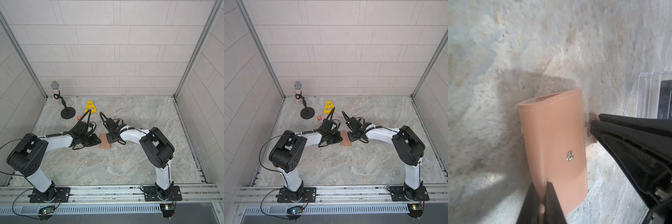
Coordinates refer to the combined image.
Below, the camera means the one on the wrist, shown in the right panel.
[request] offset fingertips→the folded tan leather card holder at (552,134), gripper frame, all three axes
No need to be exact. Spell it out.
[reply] right by one centimetre / up by three centimetres / forward by two centimetres
